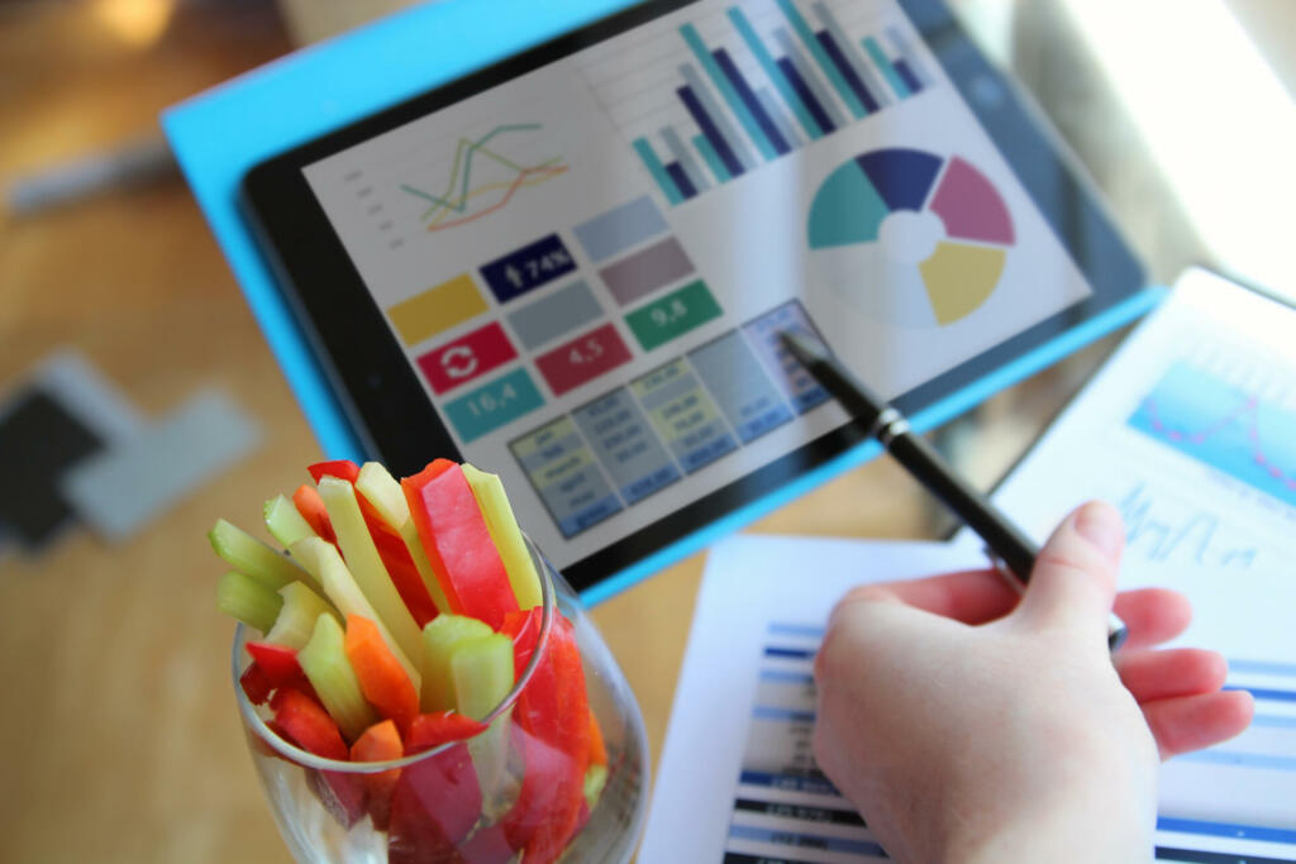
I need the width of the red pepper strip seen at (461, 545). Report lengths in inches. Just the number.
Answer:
0.6
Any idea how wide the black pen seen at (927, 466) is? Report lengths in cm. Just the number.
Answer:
0.9
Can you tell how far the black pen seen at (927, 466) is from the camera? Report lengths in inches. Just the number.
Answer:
20.9
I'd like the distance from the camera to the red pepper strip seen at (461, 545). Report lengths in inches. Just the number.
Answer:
16.6
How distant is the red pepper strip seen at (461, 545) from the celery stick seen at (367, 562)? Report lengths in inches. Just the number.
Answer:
0.9
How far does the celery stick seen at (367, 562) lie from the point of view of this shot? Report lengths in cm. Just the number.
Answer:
42.4
